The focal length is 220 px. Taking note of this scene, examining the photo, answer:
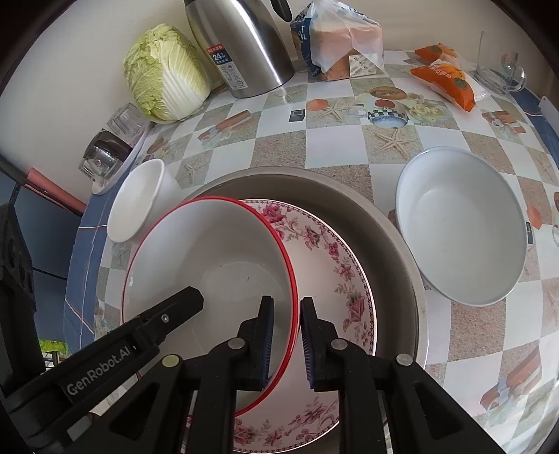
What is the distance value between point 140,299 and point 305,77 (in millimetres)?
378

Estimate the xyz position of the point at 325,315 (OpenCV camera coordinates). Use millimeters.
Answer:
(27, 44, 131)

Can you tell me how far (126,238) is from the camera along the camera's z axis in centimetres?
18.6

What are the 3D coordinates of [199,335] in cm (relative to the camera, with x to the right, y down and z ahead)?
(-6.3, 6.7, 14.3)

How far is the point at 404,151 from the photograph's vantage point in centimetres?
18.3

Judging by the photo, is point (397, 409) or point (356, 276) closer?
point (397, 409)

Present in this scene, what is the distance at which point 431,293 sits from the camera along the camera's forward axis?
14.0cm

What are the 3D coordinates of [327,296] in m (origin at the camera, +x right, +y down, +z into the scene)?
(0.028, 0.032, 0.133)

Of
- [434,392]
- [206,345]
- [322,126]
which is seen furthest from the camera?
[322,126]

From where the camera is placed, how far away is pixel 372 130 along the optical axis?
7.96 inches

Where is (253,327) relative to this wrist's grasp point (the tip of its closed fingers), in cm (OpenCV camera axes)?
(-1.5, 0.1, -3.6)

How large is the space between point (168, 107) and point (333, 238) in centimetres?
38.1

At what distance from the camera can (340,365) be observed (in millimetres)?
70

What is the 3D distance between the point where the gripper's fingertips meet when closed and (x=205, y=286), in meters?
0.07

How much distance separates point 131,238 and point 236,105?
0.27m

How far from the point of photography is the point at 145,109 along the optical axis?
0.885ft

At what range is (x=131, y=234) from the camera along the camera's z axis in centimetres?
18.5

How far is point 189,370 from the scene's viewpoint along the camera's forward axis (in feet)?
0.21

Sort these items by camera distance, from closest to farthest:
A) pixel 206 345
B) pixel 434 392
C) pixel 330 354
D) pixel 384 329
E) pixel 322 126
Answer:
1. pixel 434 392
2. pixel 330 354
3. pixel 384 329
4. pixel 206 345
5. pixel 322 126

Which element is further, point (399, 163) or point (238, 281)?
point (399, 163)

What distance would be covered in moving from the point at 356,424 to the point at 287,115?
304 mm

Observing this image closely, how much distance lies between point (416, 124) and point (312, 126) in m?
0.13

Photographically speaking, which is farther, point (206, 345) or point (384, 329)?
point (206, 345)

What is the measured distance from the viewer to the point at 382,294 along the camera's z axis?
0.11 meters

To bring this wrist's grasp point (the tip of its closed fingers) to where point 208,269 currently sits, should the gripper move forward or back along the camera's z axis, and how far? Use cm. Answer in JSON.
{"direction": "forward", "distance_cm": 2.4}

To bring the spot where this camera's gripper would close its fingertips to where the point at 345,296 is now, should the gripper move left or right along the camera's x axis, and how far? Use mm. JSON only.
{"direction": "right", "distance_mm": 37}

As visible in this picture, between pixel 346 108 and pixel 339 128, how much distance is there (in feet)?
0.13
